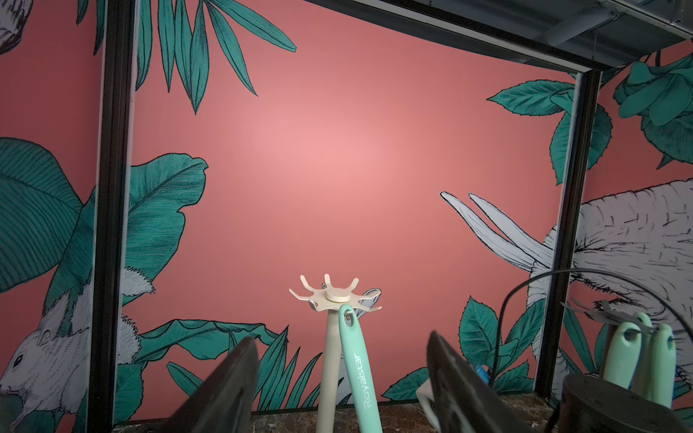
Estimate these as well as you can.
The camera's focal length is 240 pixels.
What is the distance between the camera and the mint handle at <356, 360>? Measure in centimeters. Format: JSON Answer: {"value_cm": 19.4}
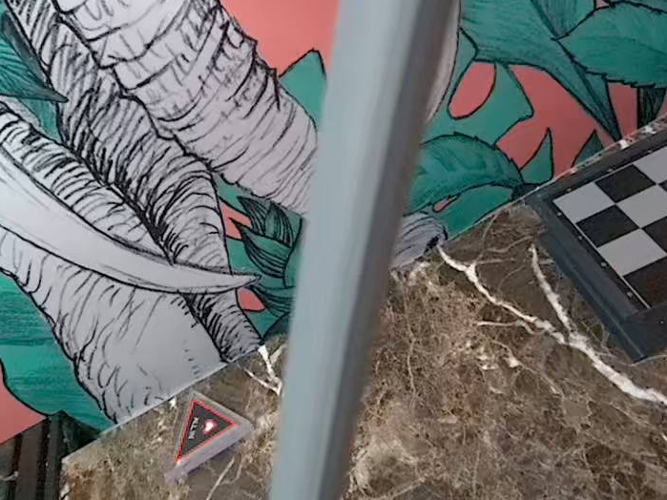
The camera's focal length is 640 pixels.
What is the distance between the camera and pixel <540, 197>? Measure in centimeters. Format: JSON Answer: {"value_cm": 46.3}
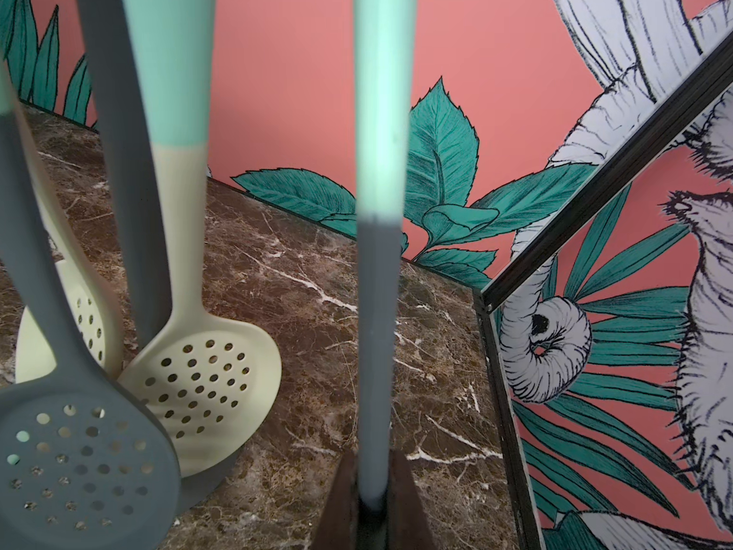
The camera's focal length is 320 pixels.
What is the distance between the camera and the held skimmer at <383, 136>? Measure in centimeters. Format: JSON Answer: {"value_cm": 5.3}
